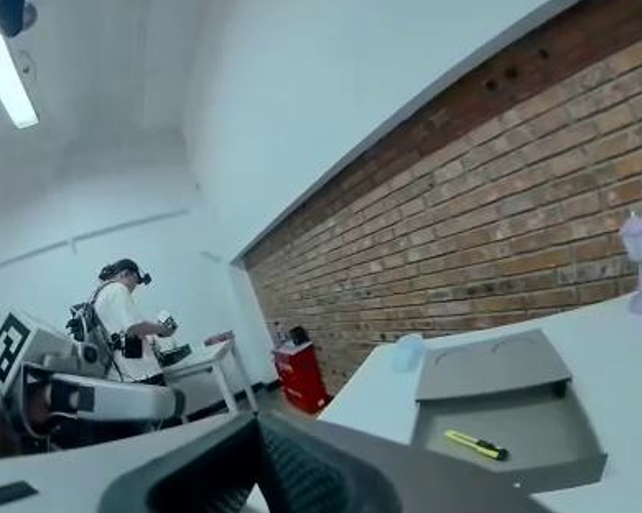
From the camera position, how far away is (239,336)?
2211mm

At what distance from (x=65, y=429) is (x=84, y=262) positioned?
2.372m

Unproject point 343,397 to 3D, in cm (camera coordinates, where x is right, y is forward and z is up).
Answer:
(6.0, 51.5, -31.3)

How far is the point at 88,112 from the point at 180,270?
175.6cm

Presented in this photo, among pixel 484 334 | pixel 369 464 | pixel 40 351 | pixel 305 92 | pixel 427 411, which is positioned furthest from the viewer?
pixel 305 92

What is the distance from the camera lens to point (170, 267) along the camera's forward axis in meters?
2.012

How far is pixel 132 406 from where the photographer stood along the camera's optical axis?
0.122 m

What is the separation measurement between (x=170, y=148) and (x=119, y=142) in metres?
0.558

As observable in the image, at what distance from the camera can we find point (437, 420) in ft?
1.107

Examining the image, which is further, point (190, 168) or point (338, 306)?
point (190, 168)

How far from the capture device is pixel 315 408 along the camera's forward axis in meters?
1.677

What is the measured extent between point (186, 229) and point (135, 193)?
639mm

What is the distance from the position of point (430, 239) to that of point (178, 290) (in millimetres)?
2037

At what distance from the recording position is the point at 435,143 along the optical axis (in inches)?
32.56

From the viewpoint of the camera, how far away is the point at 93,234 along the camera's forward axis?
5.467 feet

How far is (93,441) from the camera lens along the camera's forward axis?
0.364 feet

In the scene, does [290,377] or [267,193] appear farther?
[290,377]

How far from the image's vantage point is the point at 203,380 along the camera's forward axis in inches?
73.35

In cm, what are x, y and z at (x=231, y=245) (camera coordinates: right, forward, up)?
(-78.6, 210.6, 10.5)

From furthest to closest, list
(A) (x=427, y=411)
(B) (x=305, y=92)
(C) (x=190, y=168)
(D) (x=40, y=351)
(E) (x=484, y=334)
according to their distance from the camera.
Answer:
1. (C) (x=190, y=168)
2. (B) (x=305, y=92)
3. (E) (x=484, y=334)
4. (A) (x=427, y=411)
5. (D) (x=40, y=351)

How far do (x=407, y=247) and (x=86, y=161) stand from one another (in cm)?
287.2

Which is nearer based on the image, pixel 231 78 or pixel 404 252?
pixel 404 252

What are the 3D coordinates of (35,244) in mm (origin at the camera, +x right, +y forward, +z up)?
(-2503, 1334, 202)
